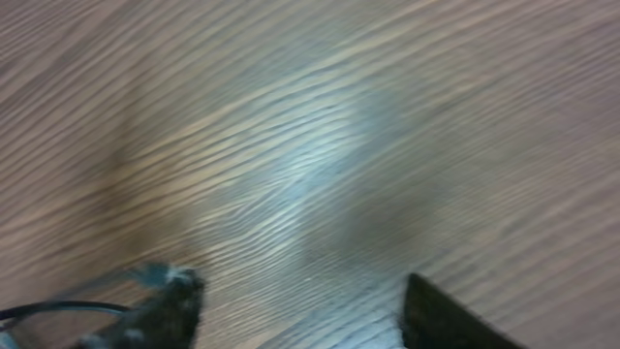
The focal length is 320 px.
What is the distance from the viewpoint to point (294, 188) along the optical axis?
228mm

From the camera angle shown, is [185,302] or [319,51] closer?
[185,302]

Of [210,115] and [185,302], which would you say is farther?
[210,115]

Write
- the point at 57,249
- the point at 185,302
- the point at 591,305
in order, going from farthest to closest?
1. the point at 57,249
2. the point at 591,305
3. the point at 185,302

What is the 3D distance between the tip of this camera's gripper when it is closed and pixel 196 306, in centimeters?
3.2

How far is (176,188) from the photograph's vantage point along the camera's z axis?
0.782 ft

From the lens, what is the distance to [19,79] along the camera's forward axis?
25.4 centimetres

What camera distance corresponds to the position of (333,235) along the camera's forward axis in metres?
0.225

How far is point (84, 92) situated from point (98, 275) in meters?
0.145

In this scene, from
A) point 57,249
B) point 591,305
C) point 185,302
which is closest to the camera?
point 185,302

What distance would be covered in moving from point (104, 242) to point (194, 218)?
3.04 inches

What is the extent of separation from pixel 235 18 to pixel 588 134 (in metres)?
0.259

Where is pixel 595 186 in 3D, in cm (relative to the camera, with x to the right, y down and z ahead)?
(19.1, 0.9, 20.6)

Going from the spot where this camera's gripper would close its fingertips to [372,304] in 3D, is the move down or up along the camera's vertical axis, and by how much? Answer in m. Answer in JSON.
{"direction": "down", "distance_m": 0.058}

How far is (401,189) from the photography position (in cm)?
22.0

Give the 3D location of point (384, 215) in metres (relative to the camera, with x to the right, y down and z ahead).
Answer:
(0.054, 0.030, 0.221)

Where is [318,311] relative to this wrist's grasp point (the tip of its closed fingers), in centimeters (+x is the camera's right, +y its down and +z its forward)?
(0.8, 6.5, 13.1)

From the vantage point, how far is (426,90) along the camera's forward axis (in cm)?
21.9

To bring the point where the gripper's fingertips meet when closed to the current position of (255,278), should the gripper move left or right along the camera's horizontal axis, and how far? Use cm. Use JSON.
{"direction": "left", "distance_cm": 3.8}

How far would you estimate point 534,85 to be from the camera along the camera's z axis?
0.211 meters

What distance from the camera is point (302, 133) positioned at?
0.228m

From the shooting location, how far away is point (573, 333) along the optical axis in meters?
0.206

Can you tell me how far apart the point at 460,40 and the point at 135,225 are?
0.903ft

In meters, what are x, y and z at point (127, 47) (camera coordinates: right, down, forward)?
(-0.141, -0.099, 0.244)

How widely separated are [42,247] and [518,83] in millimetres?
379

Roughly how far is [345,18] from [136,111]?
0.173 m

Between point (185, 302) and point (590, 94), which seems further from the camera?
point (590, 94)
